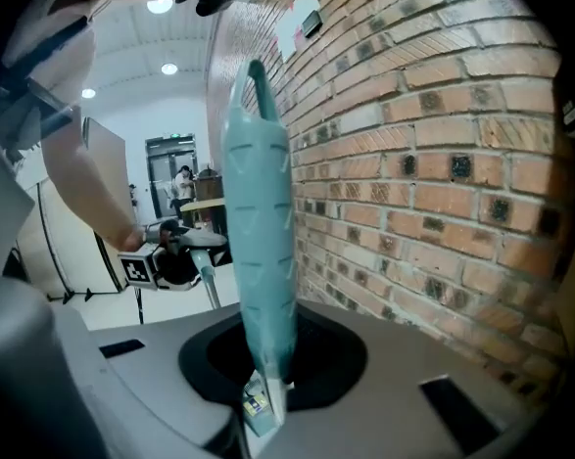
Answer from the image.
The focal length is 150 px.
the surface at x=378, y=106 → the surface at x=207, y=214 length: 2078 mm
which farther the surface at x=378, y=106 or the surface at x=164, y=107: The surface at x=164, y=107
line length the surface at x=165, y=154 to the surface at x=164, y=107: 1966 mm
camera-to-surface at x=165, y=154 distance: 4080 mm
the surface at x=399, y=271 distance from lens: 295 mm
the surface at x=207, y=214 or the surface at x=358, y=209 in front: The surface at x=358, y=209
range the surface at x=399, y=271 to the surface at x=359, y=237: 132 mm
